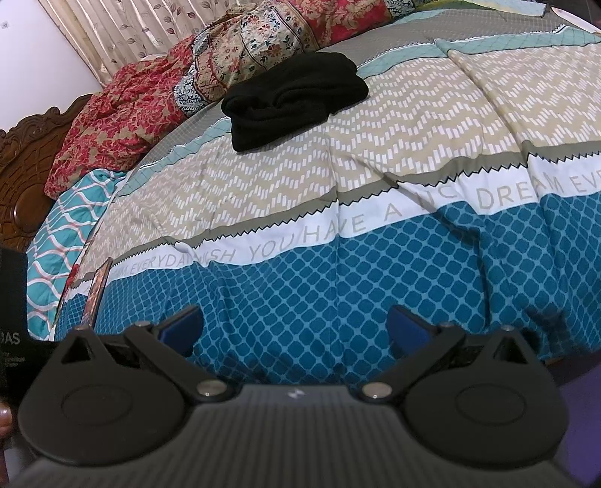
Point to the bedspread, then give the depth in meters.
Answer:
(337, 282), 0.206 meters

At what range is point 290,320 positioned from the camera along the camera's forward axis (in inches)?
7.96

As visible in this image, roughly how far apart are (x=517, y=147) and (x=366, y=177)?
155mm

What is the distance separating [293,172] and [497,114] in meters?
0.252

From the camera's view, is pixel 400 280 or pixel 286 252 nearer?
pixel 400 280

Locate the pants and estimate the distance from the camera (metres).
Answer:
(293, 97), 0.369 metres

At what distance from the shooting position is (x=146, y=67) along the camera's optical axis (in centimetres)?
94.4

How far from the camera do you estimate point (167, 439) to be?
0.039 metres

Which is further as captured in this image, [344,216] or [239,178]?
[239,178]

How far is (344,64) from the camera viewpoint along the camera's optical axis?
35.0 cm

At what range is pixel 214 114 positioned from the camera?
25.92 inches

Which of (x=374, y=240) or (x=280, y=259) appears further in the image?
(x=280, y=259)

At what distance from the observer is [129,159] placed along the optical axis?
804 millimetres

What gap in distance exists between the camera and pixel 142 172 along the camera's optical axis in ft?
2.242

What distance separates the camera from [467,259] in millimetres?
167

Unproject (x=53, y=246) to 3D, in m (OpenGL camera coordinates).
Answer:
(-0.672, -0.012, -0.570)

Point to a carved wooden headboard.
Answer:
[23, 164]

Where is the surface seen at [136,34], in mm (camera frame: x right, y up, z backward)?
(-826, 1085, -991)

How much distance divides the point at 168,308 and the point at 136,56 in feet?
4.967

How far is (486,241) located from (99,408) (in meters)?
0.199
